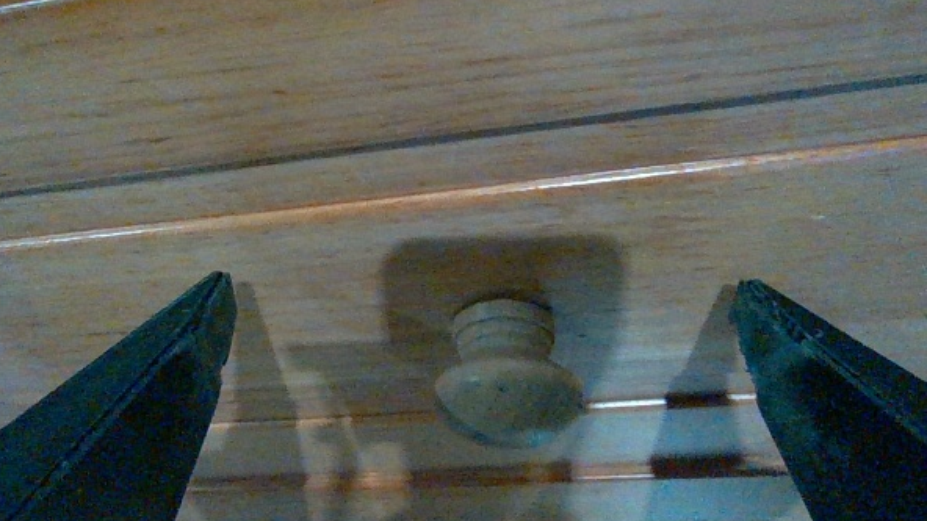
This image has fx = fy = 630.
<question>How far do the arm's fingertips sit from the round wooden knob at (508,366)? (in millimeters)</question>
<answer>11 mm.</answer>
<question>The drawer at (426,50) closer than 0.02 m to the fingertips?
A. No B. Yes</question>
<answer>A.</answer>
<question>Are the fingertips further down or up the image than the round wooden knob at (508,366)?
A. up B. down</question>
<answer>A.</answer>
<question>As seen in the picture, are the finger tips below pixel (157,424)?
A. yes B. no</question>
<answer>B.</answer>
